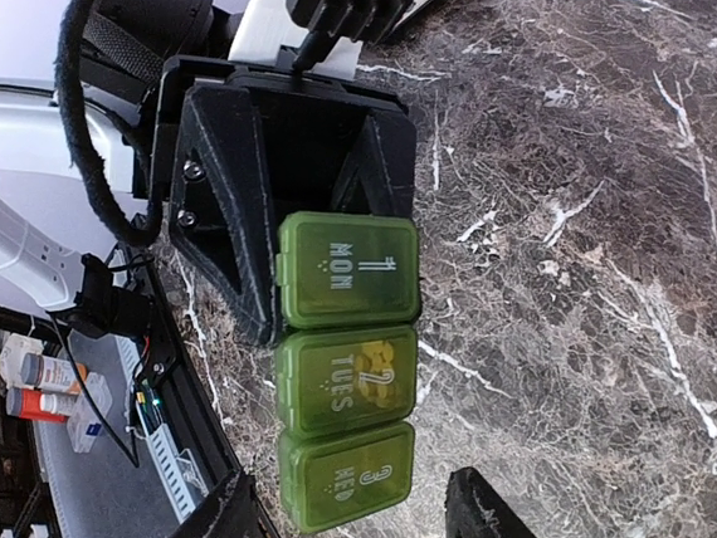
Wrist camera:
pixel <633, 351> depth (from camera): 249 mm
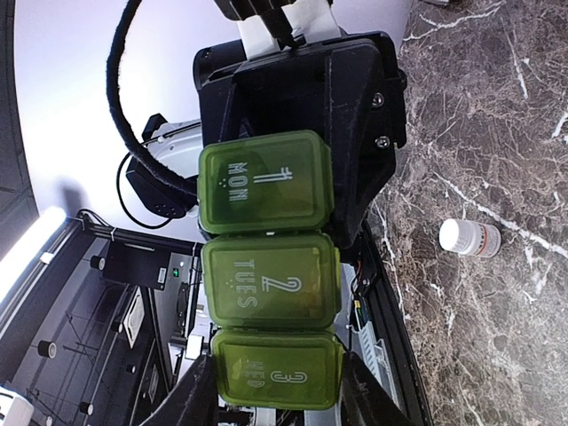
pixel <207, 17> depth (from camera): 524 mm
